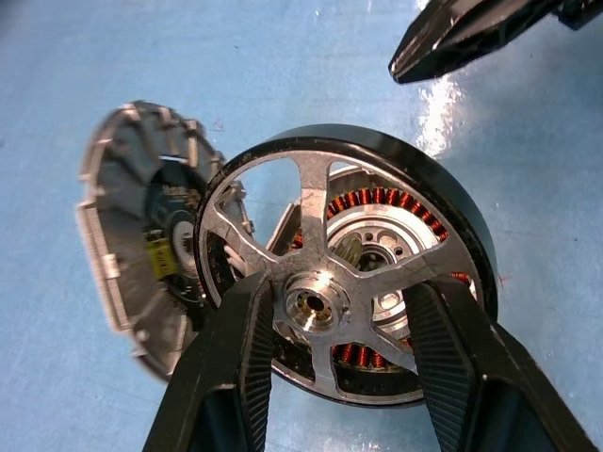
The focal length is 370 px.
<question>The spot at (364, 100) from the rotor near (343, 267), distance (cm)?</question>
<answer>17.6 cm</answer>
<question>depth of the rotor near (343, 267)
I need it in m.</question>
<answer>0.095 m</answer>
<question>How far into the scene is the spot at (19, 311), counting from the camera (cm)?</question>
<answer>27.1 cm</answer>
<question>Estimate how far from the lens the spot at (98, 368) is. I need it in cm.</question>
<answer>23.7 cm</answer>
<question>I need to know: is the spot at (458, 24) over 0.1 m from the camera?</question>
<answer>Yes</answer>
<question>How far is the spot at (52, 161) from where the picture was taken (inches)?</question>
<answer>12.3 in</answer>
